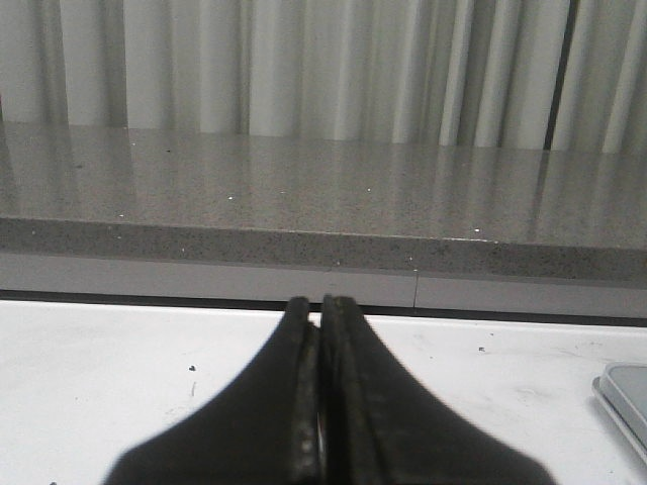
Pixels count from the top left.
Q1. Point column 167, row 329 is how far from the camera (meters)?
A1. 0.508 m.

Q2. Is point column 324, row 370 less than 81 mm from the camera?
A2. No.

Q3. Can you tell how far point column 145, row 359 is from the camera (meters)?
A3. 0.458 m.

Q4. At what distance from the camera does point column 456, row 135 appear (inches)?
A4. 44.5 in.

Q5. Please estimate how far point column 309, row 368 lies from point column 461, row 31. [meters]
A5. 1.086 m.

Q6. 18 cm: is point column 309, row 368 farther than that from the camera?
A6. No.

